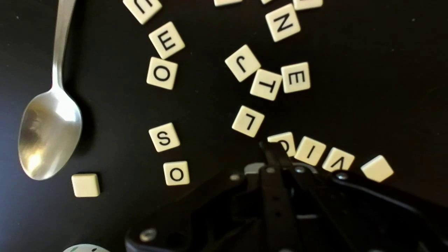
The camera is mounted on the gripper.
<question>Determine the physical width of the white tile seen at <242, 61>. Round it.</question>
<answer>0.02 m</answer>
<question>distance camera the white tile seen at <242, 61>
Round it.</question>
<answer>0.18 m</answer>
